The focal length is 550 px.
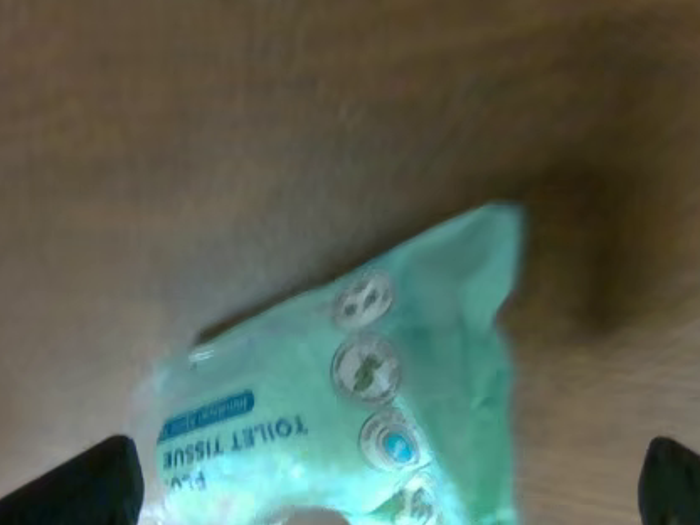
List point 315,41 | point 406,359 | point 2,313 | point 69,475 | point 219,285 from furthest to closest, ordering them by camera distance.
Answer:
point 2,313, point 219,285, point 315,41, point 406,359, point 69,475

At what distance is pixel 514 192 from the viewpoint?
12.0 cm

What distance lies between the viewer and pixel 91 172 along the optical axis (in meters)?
0.20

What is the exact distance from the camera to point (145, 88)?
0.17m

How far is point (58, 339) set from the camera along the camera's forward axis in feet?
0.77

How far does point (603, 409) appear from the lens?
122mm

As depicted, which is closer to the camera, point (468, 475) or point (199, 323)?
point (468, 475)

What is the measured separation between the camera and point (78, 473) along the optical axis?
8.2cm

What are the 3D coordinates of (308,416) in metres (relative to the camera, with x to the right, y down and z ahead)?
(-0.008, 0.032, 0.114)

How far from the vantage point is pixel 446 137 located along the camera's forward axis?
12.6 cm

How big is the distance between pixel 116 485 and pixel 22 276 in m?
0.18

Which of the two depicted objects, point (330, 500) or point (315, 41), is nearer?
point (330, 500)

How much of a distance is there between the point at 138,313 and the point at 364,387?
12.3cm

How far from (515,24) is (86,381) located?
0.697 ft

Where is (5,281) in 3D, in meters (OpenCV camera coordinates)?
(-0.150, 0.008, 0.246)

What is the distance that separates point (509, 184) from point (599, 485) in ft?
0.25

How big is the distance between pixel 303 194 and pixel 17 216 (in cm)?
14.4

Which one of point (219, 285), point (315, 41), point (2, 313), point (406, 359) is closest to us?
point (406, 359)

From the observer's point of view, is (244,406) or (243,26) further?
(243,26)

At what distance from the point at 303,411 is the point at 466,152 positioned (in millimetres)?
68

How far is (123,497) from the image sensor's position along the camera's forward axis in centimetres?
9.2

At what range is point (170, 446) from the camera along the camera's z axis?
0.440 ft

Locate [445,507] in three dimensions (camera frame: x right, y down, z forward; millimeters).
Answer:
(19, 49, 108)
